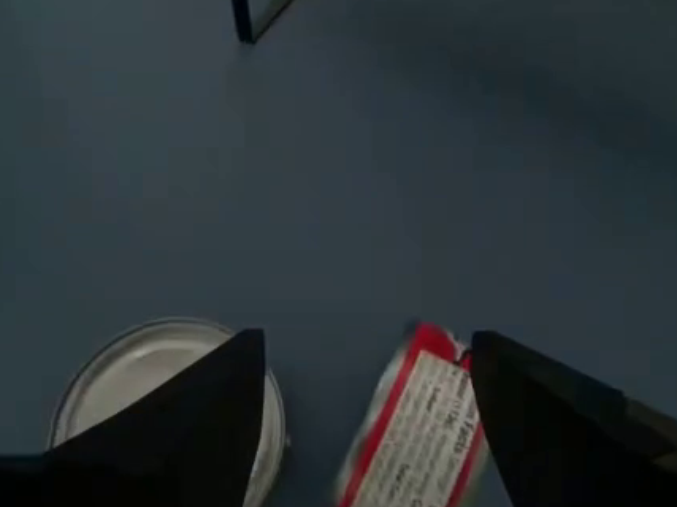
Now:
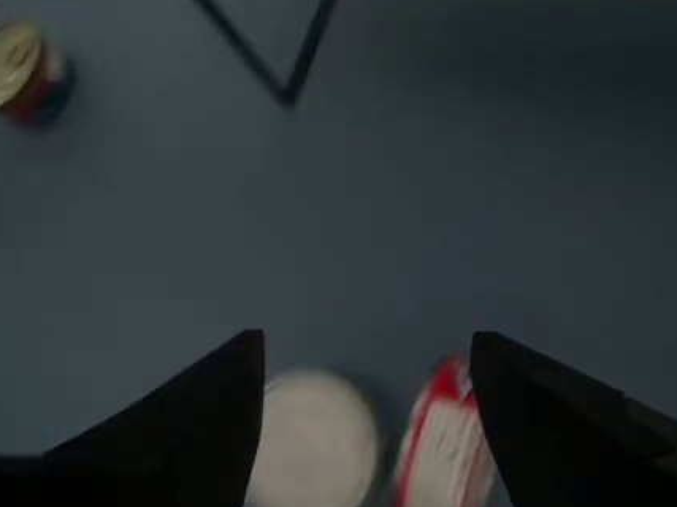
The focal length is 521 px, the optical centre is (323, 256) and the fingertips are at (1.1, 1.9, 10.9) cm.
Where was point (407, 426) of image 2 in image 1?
[372, 399]
